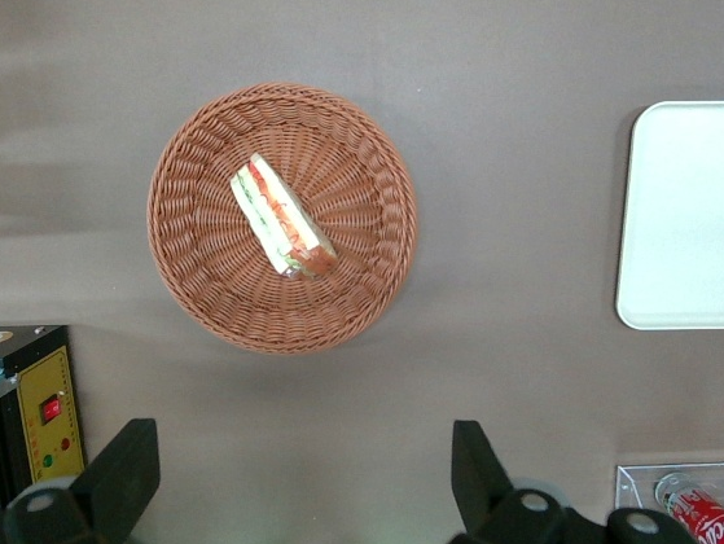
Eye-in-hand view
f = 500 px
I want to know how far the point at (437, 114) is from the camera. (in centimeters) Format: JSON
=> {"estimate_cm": 57.0}
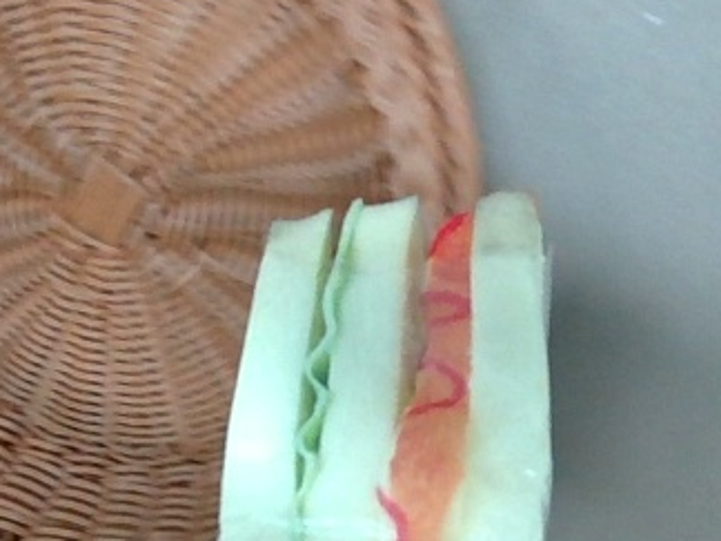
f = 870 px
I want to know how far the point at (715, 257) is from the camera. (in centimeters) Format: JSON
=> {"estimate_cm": 31.3}
